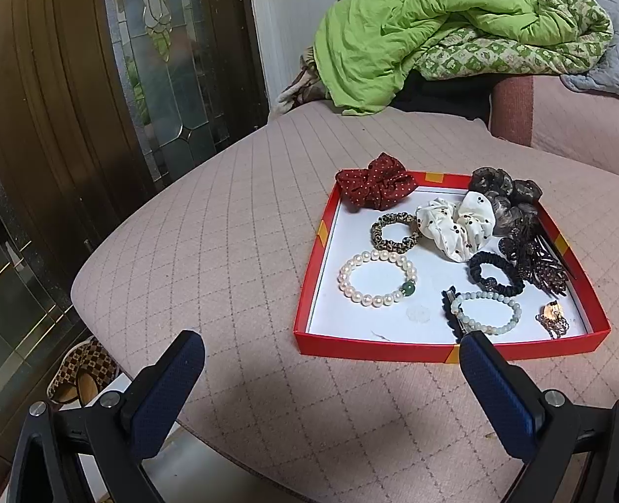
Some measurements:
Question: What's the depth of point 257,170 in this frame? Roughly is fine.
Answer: 51 centimetres.

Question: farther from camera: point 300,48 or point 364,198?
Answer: Point 300,48.

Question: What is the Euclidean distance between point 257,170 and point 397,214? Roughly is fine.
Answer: 28 centimetres.

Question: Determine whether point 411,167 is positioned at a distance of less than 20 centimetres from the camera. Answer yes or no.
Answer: No.

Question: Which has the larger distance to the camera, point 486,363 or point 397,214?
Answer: Point 397,214.

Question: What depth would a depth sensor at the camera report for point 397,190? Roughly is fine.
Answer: 33 centimetres.

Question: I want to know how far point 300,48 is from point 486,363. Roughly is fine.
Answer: 125 centimetres.

